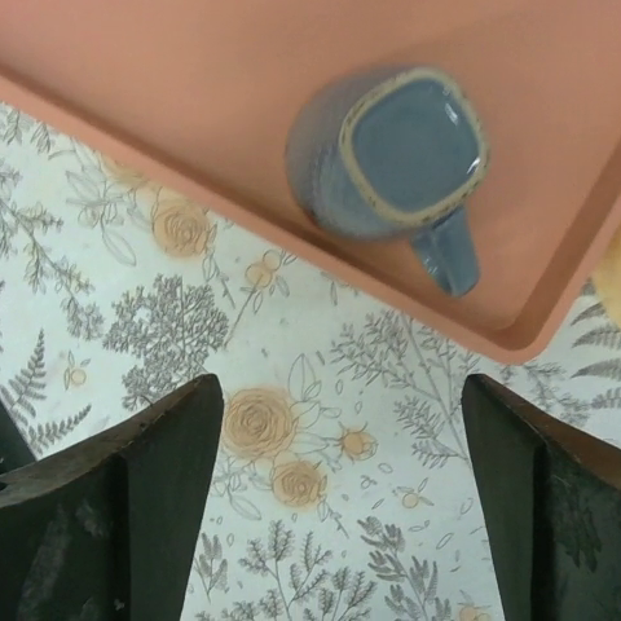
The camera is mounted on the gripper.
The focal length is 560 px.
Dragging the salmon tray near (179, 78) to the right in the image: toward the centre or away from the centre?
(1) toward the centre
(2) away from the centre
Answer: 1
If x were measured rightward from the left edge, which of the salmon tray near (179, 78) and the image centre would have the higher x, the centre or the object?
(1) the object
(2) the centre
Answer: 2
